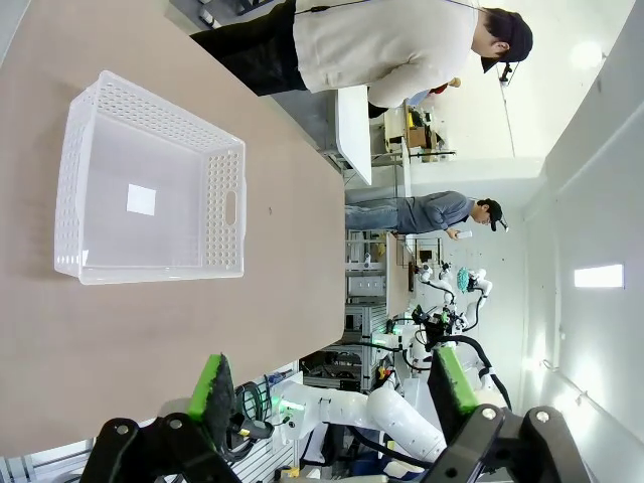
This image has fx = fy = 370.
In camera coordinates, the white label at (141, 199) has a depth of 0.44 metres.
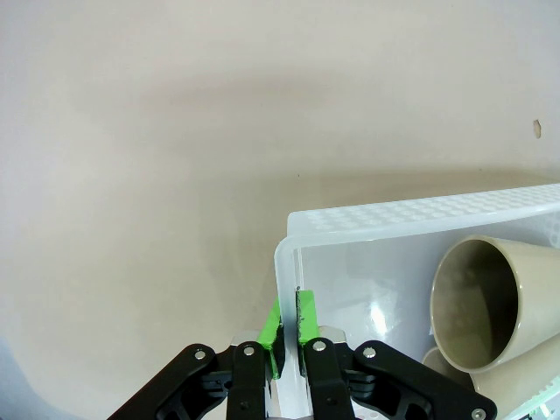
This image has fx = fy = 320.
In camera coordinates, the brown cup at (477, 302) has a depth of 0.20 metres.
